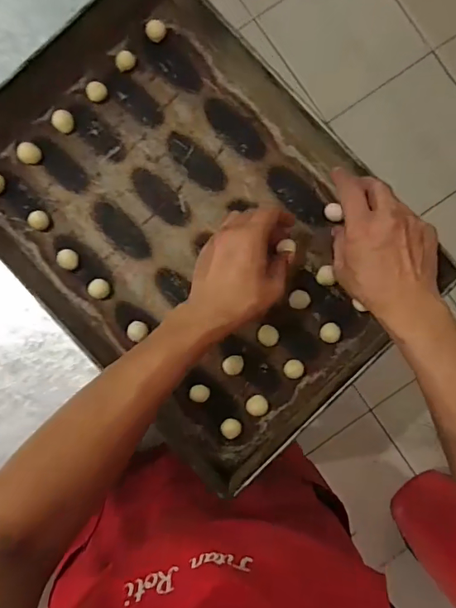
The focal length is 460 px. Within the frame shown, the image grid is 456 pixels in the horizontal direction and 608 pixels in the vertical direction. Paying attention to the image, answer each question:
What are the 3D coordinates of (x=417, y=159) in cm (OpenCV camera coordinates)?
(63.3, -48.1, 157.6)

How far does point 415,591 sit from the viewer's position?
1313 millimetres

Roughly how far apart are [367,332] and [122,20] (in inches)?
18.49

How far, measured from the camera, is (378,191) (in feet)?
1.520

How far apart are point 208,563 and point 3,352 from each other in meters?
0.368

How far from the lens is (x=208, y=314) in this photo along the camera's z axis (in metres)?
0.422

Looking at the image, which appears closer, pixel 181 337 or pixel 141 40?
pixel 181 337

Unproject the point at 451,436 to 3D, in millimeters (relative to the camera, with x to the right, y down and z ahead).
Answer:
(195, 116, 403)

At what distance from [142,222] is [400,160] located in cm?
129.4

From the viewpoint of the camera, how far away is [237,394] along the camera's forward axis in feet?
1.803

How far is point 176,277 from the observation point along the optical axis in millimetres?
557

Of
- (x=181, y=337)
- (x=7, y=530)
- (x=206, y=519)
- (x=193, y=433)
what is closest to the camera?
(x=7, y=530)

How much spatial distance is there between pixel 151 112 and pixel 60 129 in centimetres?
11.2

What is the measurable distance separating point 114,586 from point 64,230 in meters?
0.394

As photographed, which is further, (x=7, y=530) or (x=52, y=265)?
(x=52, y=265)

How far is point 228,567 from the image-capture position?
31.6 centimetres

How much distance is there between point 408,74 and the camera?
1.520 m

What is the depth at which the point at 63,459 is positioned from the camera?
1.117ft

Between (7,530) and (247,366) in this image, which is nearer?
(7,530)

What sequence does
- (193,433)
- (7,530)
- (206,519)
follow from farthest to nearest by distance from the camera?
(193,433)
(206,519)
(7,530)

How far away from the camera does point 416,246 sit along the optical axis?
1.444ft

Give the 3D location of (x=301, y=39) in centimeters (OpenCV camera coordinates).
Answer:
(23.8, -85.7, 153.7)

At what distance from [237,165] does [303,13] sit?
1236 mm
